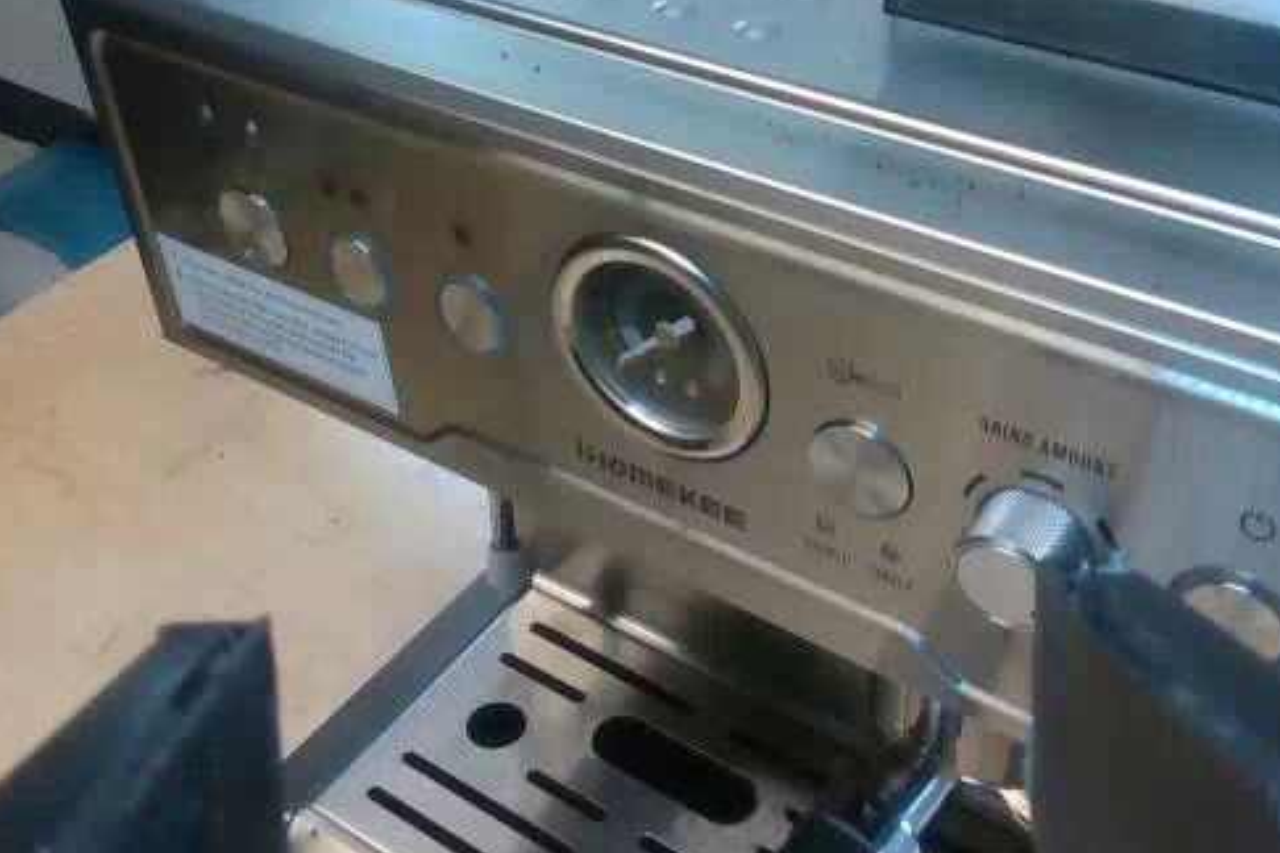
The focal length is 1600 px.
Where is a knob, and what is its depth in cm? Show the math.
Location: (1020, 533)
Endpoints: (975, 603), (1055, 502)
Span in the image = √((1055 − 975)² + (603 − 502)²) = 129 px
Real span ≈ 2.0 cm
Distance from the camera = focal length × real span ÷ span in the image = 1600 × 2.0 ÷ 129 = 24.8 cm
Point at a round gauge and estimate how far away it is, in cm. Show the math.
Location: (659, 343)
Endpoints: (570, 256), (751, 436)
Span in the image = √((751 − 570)² + (436 − 256)²) = 255 px
Real span ≈ 4.5 cm
Distance from the camera = focal length × real span ÷ span in the image = 1600 × 4.5 ÷ 255 = 28.2 cm
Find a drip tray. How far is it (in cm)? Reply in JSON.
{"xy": [578, 791], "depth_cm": 48.5}
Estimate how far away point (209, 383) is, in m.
0.747
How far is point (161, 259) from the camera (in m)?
0.372
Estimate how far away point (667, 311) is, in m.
0.281
